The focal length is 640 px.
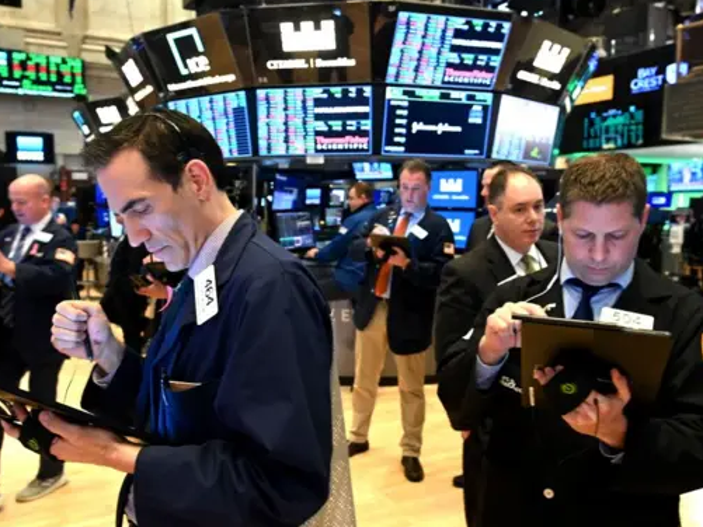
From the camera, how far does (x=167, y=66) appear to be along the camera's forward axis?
248 inches

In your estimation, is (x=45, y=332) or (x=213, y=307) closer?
(x=213, y=307)

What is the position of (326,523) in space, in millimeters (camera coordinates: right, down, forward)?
(-51, 524, 1288)

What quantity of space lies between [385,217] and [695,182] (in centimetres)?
1151

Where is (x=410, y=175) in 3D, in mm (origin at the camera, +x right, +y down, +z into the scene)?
(388, -578, 4240)

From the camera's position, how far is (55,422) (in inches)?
45.2

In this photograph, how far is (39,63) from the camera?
1618cm

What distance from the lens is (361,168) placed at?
768 cm

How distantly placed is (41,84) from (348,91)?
13.4m

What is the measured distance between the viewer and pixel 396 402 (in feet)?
18.1

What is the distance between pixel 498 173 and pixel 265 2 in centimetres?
468

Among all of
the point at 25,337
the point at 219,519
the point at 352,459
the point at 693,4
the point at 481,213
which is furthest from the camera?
the point at 693,4

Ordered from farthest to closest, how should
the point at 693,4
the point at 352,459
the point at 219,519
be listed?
the point at 693,4, the point at 352,459, the point at 219,519

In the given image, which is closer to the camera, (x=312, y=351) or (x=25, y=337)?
(x=312, y=351)

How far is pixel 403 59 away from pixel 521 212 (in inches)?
135

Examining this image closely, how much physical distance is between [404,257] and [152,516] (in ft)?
9.94

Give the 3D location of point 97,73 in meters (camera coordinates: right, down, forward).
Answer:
(-6.96, -5.21, 17.47)

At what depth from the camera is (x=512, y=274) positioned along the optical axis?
255cm

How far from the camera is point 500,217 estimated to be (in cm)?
264

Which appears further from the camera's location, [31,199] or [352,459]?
[352,459]

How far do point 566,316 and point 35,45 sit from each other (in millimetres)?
18277

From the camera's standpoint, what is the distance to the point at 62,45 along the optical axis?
665 inches

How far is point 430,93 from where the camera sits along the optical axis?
5.87m
